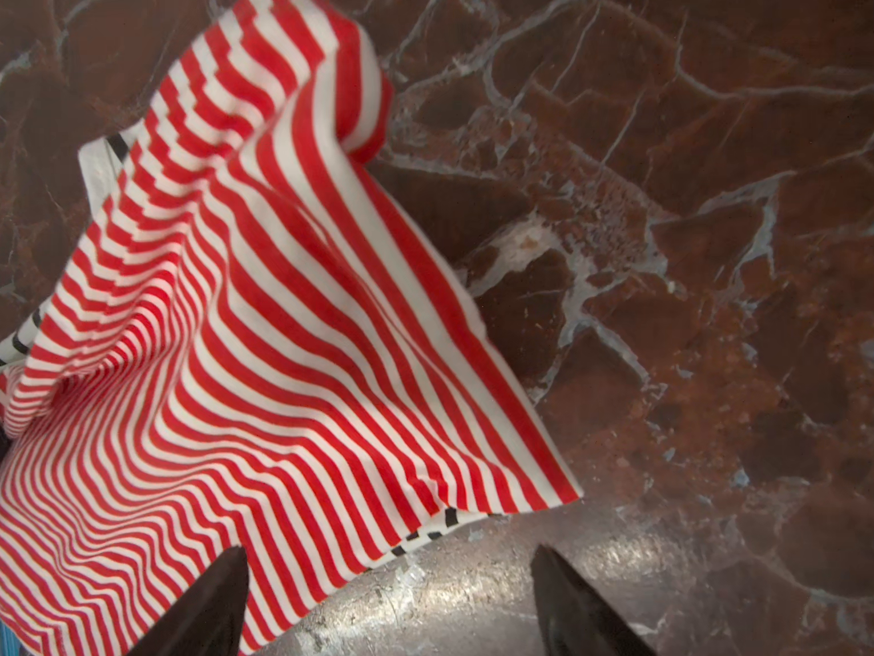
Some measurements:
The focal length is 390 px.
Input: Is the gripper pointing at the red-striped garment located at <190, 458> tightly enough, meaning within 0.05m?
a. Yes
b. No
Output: b. No
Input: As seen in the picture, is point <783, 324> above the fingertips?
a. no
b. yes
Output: b. yes
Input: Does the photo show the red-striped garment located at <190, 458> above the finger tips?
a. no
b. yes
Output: b. yes
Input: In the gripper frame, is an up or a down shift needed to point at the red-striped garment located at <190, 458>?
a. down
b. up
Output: a. down
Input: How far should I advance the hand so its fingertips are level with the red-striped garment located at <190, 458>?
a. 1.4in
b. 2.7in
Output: b. 2.7in
